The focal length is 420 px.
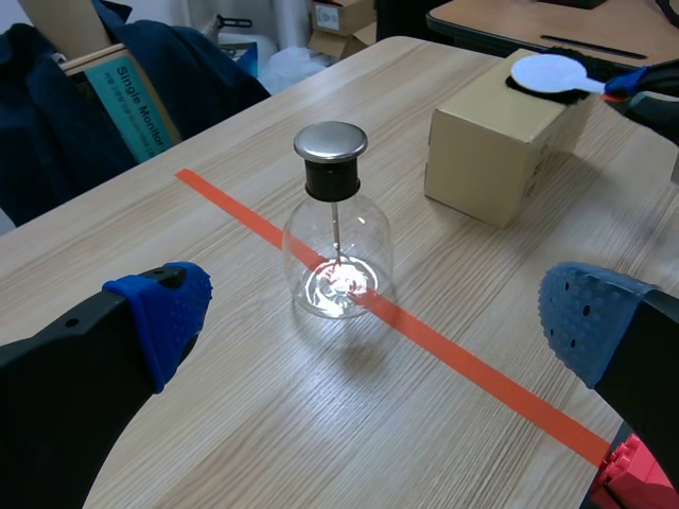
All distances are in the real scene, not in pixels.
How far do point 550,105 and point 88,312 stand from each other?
1.372 feet

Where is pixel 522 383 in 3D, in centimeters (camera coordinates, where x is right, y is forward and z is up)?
(13.5, 31.3, -9.0)

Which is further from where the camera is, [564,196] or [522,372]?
[564,196]

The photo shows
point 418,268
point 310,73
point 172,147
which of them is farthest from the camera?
point 310,73

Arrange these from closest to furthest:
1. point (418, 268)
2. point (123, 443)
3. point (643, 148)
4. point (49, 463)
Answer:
point (49, 463), point (123, 443), point (418, 268), point (643, 148)

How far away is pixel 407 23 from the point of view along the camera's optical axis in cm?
115.3

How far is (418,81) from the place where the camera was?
0.66 m

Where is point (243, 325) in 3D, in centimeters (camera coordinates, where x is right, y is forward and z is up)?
(-8.8, 36.8, -5.4)

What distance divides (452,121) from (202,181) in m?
0.31

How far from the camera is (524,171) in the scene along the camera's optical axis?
1.219 feet

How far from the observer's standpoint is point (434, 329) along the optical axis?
350 millimetres

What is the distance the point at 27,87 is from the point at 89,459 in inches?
25.37

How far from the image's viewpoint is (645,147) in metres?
0.50

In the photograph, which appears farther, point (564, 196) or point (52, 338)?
point (564, 196)

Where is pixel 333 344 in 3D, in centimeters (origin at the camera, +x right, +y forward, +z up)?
(-0.8, 34.9, -6.7)

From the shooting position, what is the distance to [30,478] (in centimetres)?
6.2

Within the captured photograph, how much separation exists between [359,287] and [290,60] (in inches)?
87.09

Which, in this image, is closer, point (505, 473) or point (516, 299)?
point (505, 473)

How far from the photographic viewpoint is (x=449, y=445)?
28.7cm

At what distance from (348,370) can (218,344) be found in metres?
0.12

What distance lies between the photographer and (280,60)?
7.363 feet

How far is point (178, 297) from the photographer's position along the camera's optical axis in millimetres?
97

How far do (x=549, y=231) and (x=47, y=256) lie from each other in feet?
1.74
